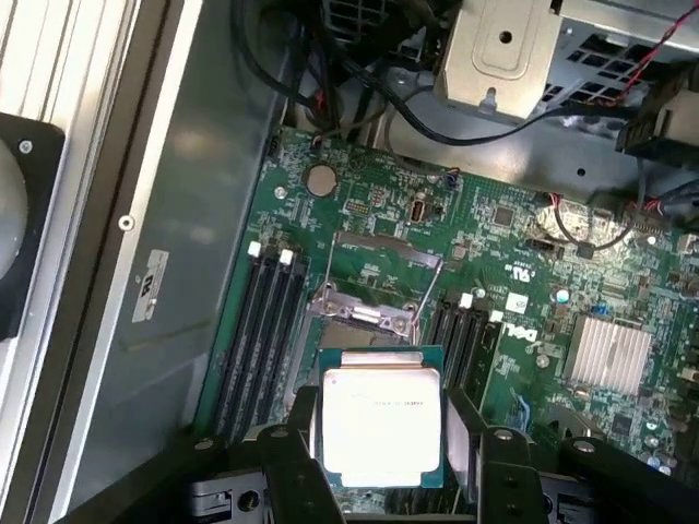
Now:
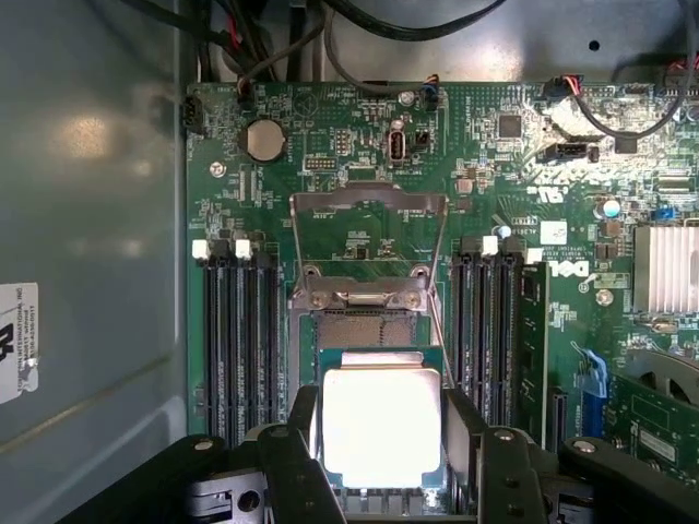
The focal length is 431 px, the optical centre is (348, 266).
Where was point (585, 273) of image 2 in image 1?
[533, 339]
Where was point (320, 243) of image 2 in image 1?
[342, 266]
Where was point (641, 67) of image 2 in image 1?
[612, 197]
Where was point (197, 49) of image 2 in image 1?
[287, 100]
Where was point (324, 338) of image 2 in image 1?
[327, 338]
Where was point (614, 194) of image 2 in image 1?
[568, 286]
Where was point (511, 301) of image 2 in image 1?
[472, 346]
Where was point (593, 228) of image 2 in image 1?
[547, 307]
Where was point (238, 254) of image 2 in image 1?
[281, 260]
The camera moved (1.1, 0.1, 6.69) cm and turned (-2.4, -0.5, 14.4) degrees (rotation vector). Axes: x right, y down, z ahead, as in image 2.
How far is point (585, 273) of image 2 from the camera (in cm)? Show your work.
Same point in image 1: (533, 339)
Lens distortion: small
Corrected for the turn = (533, 339) rotated by (2.4, 0.5, -14.4) degrees = (547, 272)
Disparity in x = 547 - 585 = -38 px
Pixels from centre = 547 - 348 = 199 px
Depth = (focal length · move right - pixels from centre · move ahead) / disparity = (431 · 1.1 - 199 · 6.69) / (-38) = (474.1 - 1331.31) / (-38) = -857.21 / (-38) = 22.6 cm
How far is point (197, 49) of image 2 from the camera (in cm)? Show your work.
Same point in image 1: (287, 100)
Lens distortion: small
Corrected for the turn = (287, 100) rotated by (2.4, 0.5, -14.4) degrees = (248, 100)
Disparity in x = 248 - 197 = 51 px
Pixels from centre = 248 - 348 = -100 px
Depth = (focal length · move right - pixels from centre · move ahead) / disparity = (431 · 1.1 - (-100) · 6.69) / 51 = (474.1 - (-669)) / 51 = 1143.1 / 51 = 22.4 cm
